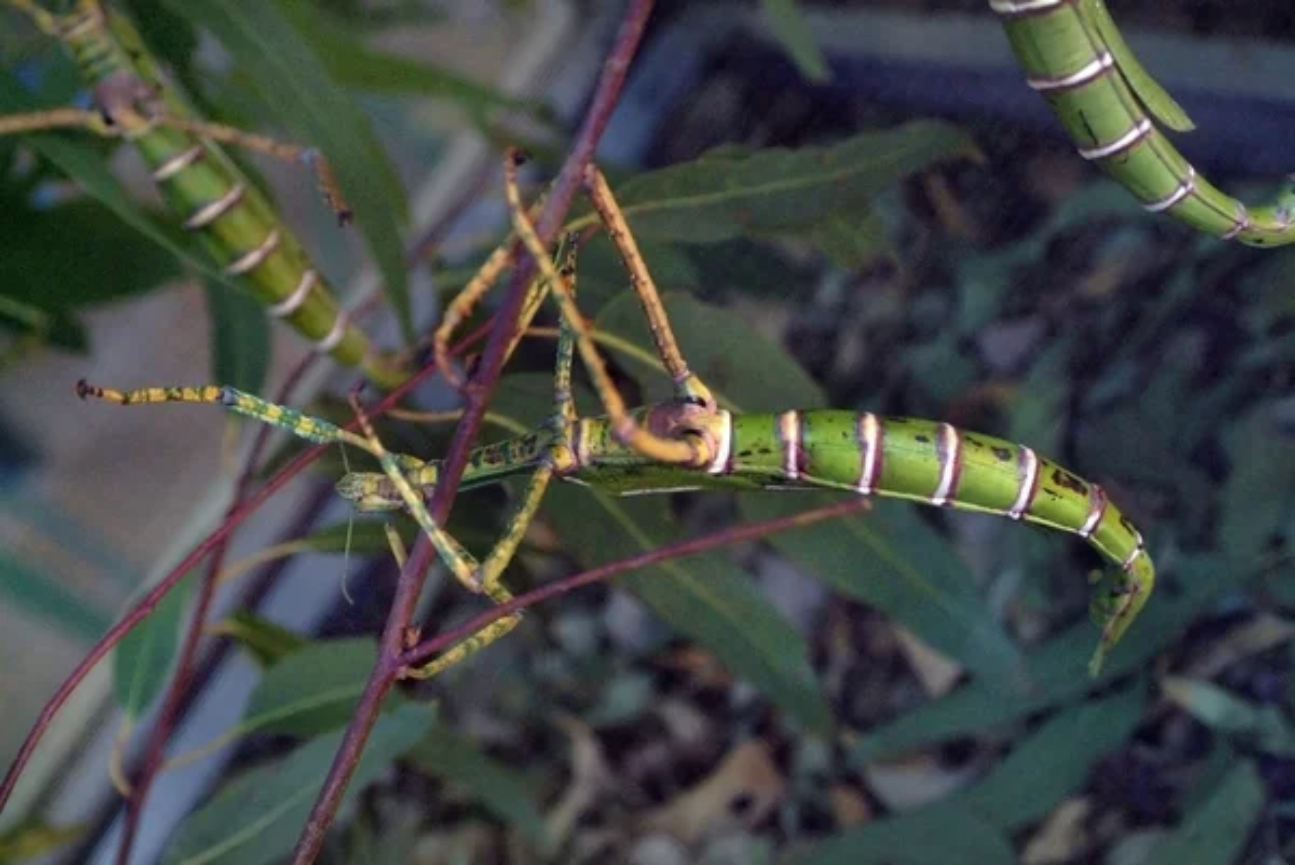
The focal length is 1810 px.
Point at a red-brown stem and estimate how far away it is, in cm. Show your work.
Pixel: (626, 566)
Endpoints: (402, 656), (860, 497)
Size in pixels = √((860 − 402)² + (656 − 497)²) = 485 px
True size ≈ 7.6 cm
Distance from the camera = focal length × true size / size in pixels = 1810 × 7.6 / 485 = 28.4 cm
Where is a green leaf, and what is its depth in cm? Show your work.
Pixel: (780, 186)
Endpoints: (577, 221), (970, 143)
Size in pixels = √((970 − 577)² + (221 − 143)²) = 401 px
True size ≈ 8.0 cm
Distance from the camera = focal length × true size / size in pixels = 1810 × 8.0 / 401 = 36.1 cm
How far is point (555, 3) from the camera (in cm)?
65.5
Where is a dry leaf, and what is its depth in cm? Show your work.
Pixel: (724, 797)
Endpoints: (650, 831), (775, 766)
Size in pixels = √((775 − 650)² + (831 − 766)²) = 141 px
True size ≈ 3.8 cm
Distance from the camera = focal length × true size / size in pixels = 1810 × 3.8 / 141 = 48.8 cm
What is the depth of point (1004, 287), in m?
0.518
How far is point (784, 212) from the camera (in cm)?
36.3
